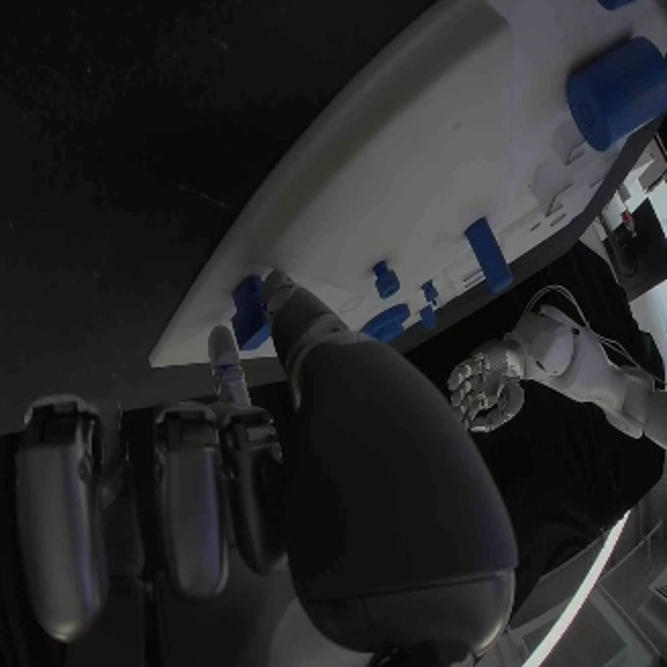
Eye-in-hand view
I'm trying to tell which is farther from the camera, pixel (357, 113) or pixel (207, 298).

Pixel (207, 298) is farther.

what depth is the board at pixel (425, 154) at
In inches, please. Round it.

Maybe 4 inches.

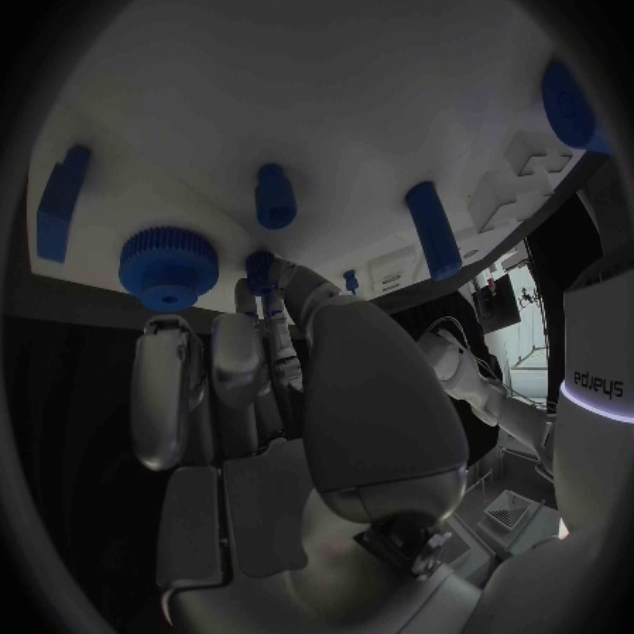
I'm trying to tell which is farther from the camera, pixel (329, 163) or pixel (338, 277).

Pixel (338, 277) is farther.

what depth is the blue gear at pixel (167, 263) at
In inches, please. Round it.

Maybe 3 inches.

